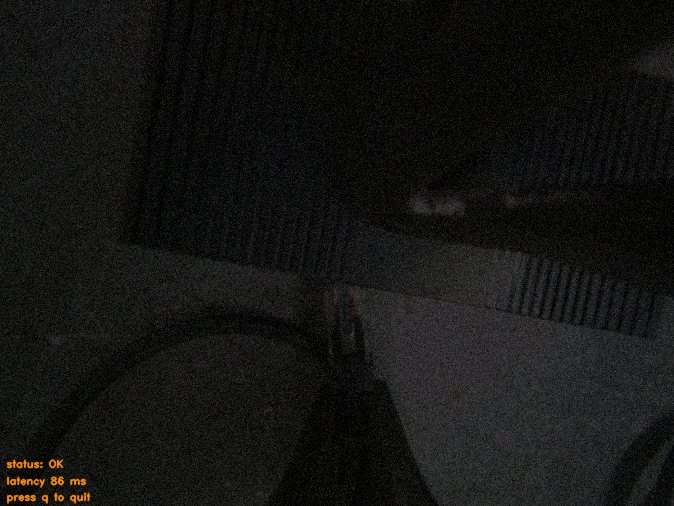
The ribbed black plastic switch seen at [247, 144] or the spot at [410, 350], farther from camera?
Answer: spot at [410, 350]
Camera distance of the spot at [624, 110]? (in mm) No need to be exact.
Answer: 77
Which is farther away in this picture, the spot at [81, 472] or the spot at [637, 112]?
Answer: spot at [81, 472]
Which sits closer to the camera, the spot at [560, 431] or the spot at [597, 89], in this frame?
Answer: spot at [597, 89]
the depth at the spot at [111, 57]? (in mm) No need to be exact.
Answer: 88
